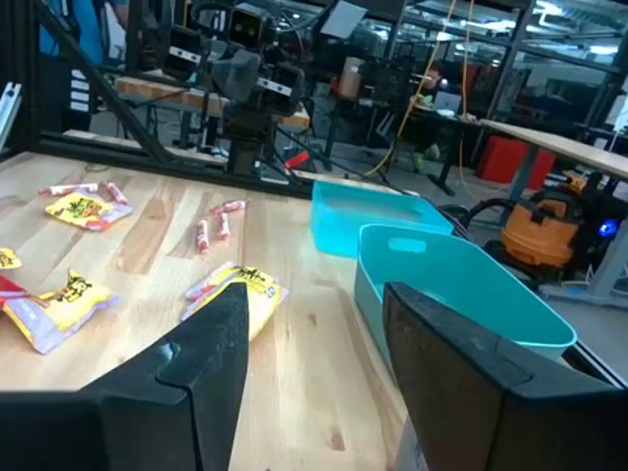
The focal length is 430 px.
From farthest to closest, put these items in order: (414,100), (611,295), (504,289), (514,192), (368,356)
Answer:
(414,100) > (514,192) > (611,295) > (504,289) > (368,356)

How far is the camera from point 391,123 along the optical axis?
3.923 metres

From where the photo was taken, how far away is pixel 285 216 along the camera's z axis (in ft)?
2.193

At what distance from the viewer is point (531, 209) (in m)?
2.902

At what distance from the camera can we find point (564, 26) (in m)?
4.518

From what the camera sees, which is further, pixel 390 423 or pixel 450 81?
pixel 450 81

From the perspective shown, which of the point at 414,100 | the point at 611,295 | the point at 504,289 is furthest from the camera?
the point at 414,100

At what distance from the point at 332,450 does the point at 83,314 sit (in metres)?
0.221

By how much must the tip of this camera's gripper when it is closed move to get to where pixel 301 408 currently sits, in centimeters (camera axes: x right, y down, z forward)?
(-1.3, 11.1, 20.6)

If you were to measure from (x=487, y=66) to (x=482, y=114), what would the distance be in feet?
1.496

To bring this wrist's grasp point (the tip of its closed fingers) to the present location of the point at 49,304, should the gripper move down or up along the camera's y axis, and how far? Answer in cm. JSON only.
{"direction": "down", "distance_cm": 3.6}

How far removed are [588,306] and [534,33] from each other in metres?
3.191

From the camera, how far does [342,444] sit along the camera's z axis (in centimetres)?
29.7

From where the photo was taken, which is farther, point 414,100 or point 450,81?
point 450,81

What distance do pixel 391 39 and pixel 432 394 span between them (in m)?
4.602

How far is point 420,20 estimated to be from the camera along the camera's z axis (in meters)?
4.205

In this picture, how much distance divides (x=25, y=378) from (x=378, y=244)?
1.162 feet

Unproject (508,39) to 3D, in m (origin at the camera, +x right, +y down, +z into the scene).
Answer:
(1.922, -1.944, 4.314)

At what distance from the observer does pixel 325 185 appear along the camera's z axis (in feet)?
2.191

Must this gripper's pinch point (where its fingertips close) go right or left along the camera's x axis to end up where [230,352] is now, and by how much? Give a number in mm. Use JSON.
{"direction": "left", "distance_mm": 19}

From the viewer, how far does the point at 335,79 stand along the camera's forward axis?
146.77 inches

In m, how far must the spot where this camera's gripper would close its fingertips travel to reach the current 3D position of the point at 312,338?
0.298

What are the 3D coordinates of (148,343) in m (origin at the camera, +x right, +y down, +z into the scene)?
(-0.135, 0.088, 0.339)

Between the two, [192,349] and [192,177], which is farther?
[192,177]

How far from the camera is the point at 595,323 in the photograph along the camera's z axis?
2.477m

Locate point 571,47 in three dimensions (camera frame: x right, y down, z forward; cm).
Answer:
(266.6, -195.4, 455.3)

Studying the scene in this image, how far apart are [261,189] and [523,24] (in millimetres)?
4634
